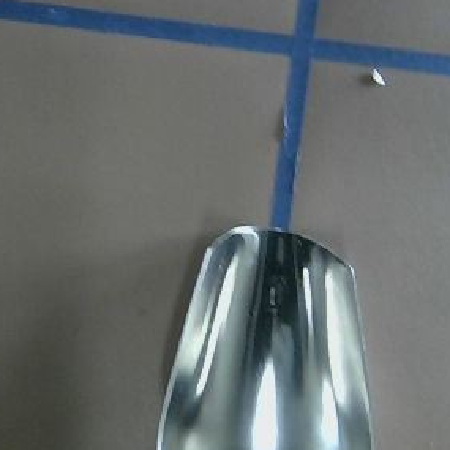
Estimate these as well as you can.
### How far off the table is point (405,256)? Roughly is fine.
Its height is 0 inches.

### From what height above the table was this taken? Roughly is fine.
The camera is at 14 inches.

